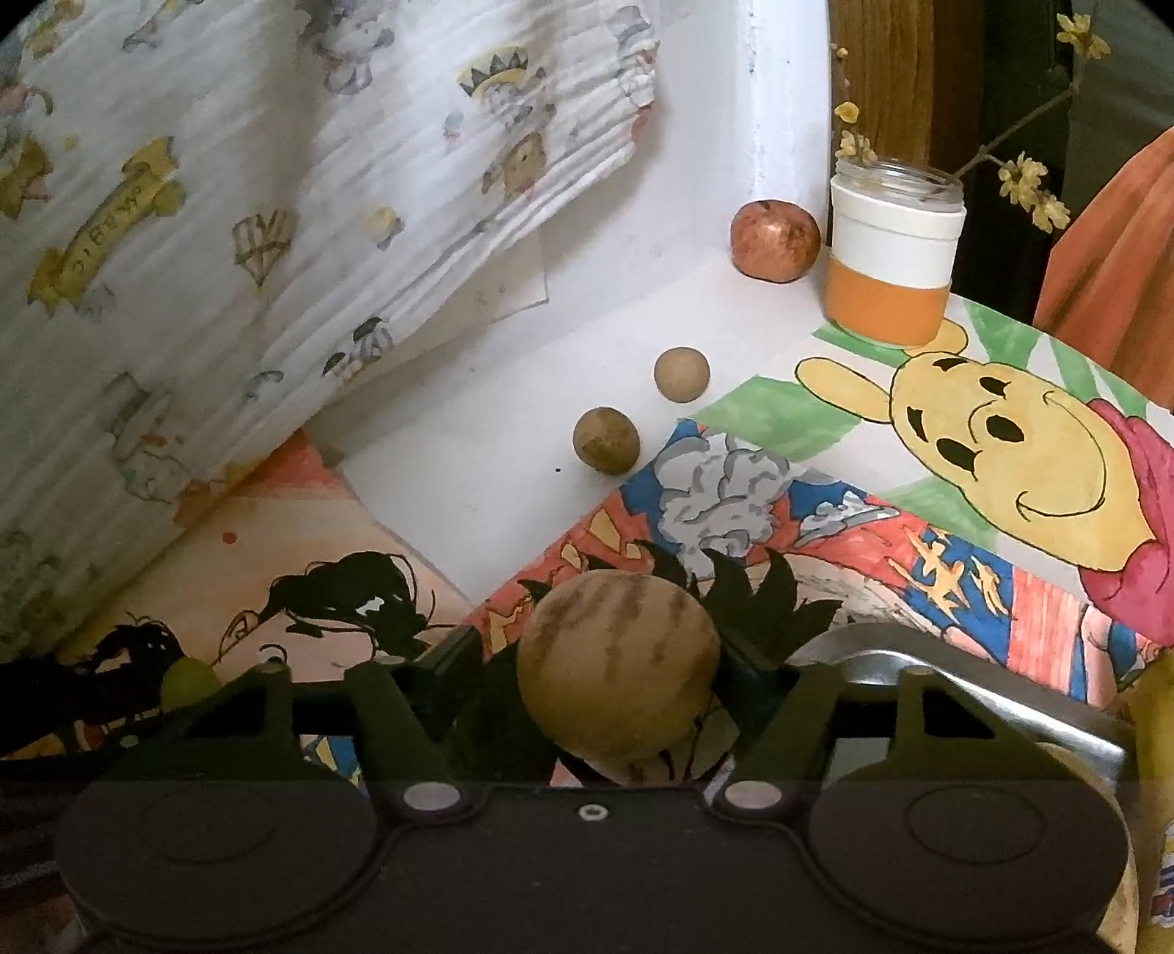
[INFO] width of the round tan fruit: 1.7 inches
[INFO] further back: the metal tray or the red apple: the red apple
[INFO] the orange-and-white jar camera range: 10.2 inches
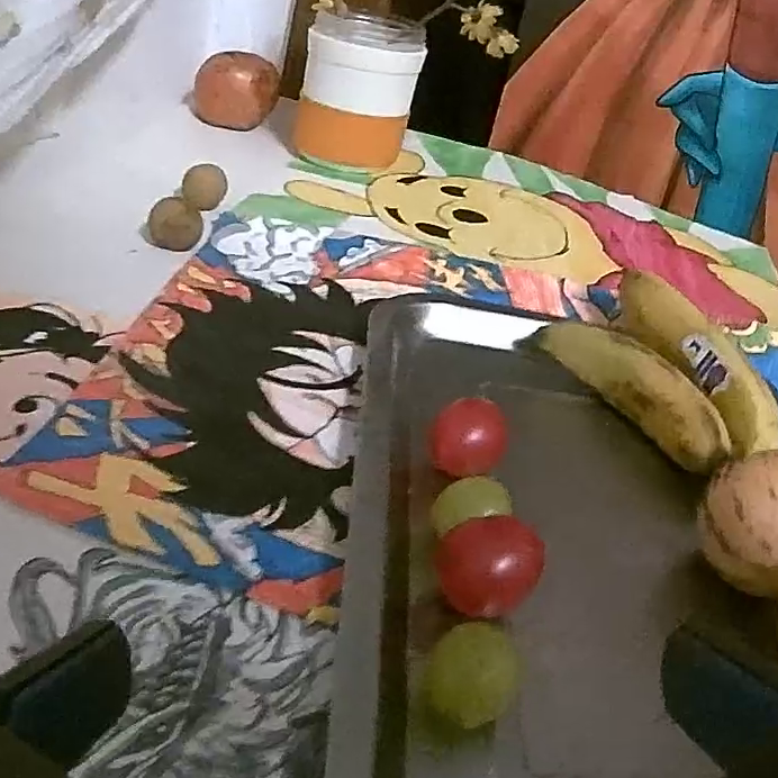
[INFO] width of the red tomato: 1.3 inches
[INFO] further back: the metal tray or the green grape: the metal tray
[INFO] the red tomato camera range: 9.3 inches
